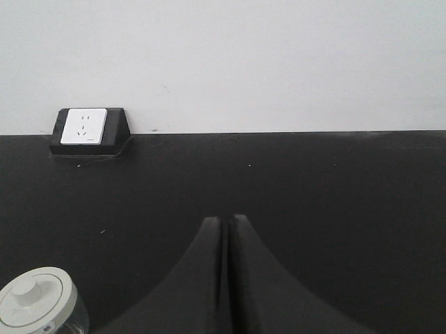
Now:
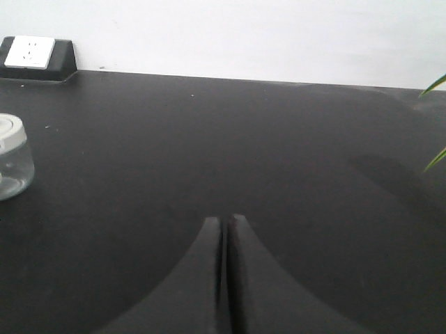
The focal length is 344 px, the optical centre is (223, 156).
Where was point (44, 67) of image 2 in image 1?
[98, 142]
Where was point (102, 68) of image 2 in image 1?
[155, 131]
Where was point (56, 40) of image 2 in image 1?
[108, 110]
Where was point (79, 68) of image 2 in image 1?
[132, 132]
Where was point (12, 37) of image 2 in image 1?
[66, 111]
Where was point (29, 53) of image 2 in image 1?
[83, 128]
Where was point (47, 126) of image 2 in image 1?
[102, 230]
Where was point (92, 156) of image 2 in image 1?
[147, 279]
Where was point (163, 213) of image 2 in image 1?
out of view
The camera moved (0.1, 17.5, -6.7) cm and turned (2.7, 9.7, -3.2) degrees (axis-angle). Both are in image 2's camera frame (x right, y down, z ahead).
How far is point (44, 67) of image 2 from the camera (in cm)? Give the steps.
In image 1: (98, 142)
Lens distortion: small
Without the rotation = (98, 142) rotated by (-2.7, -9.7, 3.2) degrees = (28, 149)
Shift in y = 149 - 67 = 82 px
Pixels from centre = 149 - 156 = -7 px
Depth = (focal length * move down - pixels from centre * move ahead) / shift = (344 * 17.5 - (-7) * (-6.7)) / 82 = (6020 - 46.9) / 82 = 5973.1 / 82 = 72.8 cm
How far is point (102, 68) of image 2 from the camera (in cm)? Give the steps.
In image 1: (155, 131)
Lens distortion: small
Without the rotation = (155, 131) rotated by (-2.7, -9.7, 3.2) degrees = (93, 141)
Shift in y = 141 - 68 = 73 px
Pixels from centre = 141 - 156 = -15 px
Depth = (focal length * move down - pixels from centre * move ahead) / shift = (344 * 17.5 - (-15) * (-6.7)) / 73 = (6020 - 100.5) / 73 = 5919.5 / 73 = 81.1 cm
